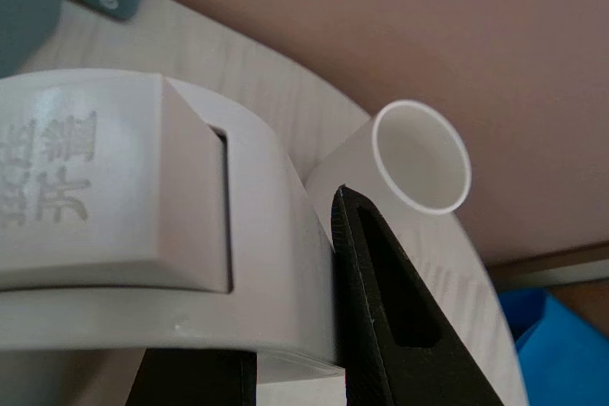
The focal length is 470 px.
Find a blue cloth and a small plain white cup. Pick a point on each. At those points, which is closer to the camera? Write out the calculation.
Blue cloth: at (589, 386), depth ≈ 65.5 cm
Small plain white cup: at (401, 162), depth ≈ 32.4 cm
Depths: 32.4 < 65.5
Closer to the camera: small plain white cup
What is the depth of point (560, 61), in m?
0.37
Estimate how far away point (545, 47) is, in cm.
35.9
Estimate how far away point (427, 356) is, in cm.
7.7
